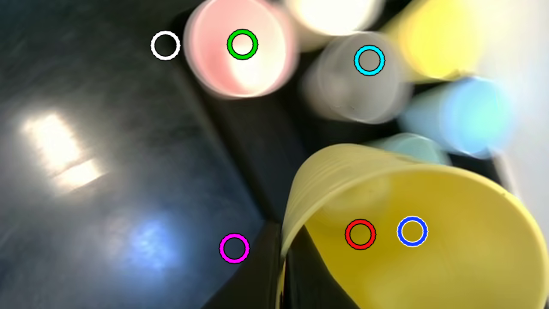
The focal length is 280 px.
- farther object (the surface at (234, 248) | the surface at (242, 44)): the surface at (234, 248)
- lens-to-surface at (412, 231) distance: 12.8 centimetres
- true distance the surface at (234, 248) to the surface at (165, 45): 21.7 centimetres
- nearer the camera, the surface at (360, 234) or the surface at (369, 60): the surface at (360, 234)
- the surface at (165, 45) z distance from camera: 27.0 centimetres
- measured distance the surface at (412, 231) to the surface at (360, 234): 2.7 centimetres
